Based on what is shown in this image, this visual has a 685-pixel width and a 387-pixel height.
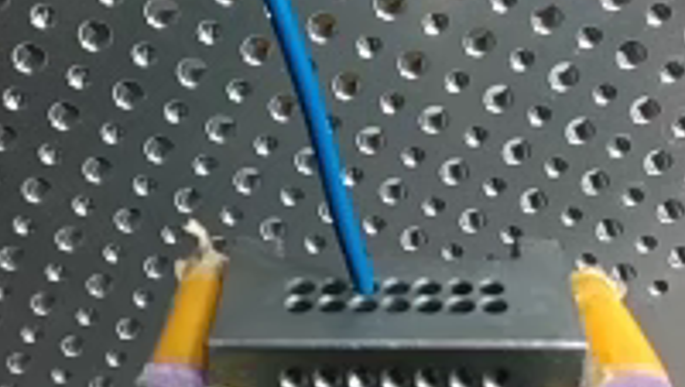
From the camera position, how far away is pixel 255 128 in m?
0.306

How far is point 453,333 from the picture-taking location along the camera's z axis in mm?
111

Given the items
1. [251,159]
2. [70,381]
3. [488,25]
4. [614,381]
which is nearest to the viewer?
[614,381]

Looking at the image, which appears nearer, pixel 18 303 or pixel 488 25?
pixel 488 25

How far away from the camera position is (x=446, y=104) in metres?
0.302

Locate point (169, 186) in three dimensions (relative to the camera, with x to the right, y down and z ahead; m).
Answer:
(-0.053, -0.002, 0.317)

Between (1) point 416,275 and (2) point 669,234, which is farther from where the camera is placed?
(2) point 669,234

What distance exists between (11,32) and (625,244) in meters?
0.199

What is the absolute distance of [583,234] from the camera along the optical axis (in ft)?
1.086

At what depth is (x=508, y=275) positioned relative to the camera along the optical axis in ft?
0.394

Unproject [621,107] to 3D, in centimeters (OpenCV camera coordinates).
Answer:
(8.3, -2.6, 30.4)

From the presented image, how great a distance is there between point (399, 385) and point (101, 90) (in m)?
0.206

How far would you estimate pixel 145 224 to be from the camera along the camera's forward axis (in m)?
0.325

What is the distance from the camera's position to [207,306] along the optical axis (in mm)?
124

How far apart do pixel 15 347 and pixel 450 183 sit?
156 millimetres

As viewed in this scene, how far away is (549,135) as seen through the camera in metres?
0.309
